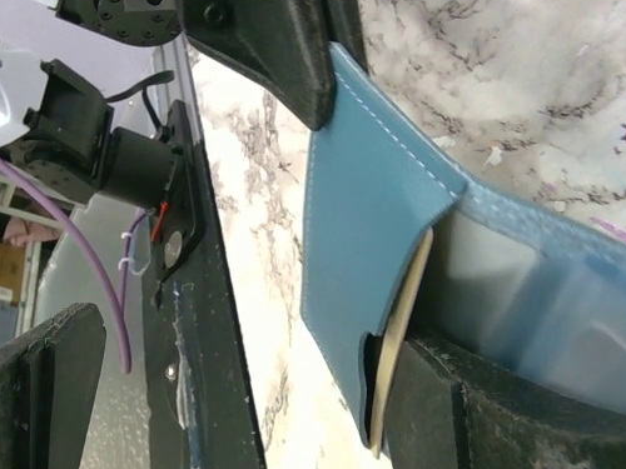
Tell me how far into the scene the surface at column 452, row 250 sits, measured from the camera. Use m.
In this image, the depth of the surface at column 452, row 250 is roughly 0.110 metres.
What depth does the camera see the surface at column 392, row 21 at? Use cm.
The camera sees the surface at column 392, row 21 at a depth of 28.7 centimetres.
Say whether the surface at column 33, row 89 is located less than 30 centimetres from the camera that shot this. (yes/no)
no
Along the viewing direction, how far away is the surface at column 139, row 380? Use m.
In this image, the depth of the surface at column 139, row 380 is roughly 0.428 metres.
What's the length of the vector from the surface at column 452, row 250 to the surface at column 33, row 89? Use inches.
Taking depth into account, the surface at column 452, row 250 and the surface at column 33, row 89 are 14.4 inches apart.
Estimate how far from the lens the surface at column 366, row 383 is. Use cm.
The camera sees the surface at column 366, row 383 at a depth of 14.2 centimetres.
